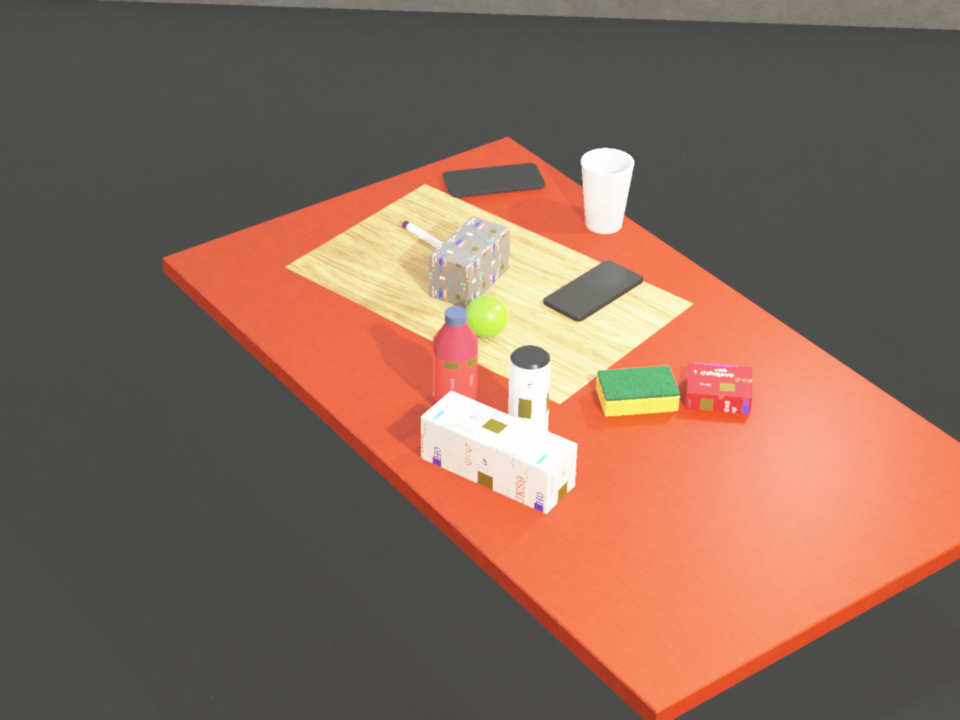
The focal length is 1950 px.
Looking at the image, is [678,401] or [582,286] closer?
[678,401]

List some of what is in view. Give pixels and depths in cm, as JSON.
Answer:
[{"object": "cup", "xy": [605, 188], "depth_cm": 297.8}, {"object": "box", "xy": [719, 388], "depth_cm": 266.7}]

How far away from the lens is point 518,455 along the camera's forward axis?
2.474 meters

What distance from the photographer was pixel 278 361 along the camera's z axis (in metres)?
2.749

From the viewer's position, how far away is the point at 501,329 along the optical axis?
278.4 cm

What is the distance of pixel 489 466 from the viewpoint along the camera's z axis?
2.508 metres

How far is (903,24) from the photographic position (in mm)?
5675

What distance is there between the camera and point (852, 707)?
3476 mm

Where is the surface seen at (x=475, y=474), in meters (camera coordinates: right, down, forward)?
(-0.006, 0.148, 2.531)

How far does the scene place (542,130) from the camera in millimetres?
5154

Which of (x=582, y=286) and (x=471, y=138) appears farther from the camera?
(x=471, y=138)

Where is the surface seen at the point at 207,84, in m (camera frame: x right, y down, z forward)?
(-0.744, -0.752, 5.331)

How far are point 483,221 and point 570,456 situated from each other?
1.809 feet

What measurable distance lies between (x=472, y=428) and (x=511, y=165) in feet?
2.569

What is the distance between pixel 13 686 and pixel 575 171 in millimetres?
2131

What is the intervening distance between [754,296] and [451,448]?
83.78 inches

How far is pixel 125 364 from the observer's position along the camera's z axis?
4.278 m

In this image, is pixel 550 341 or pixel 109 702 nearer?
pixel 550 341
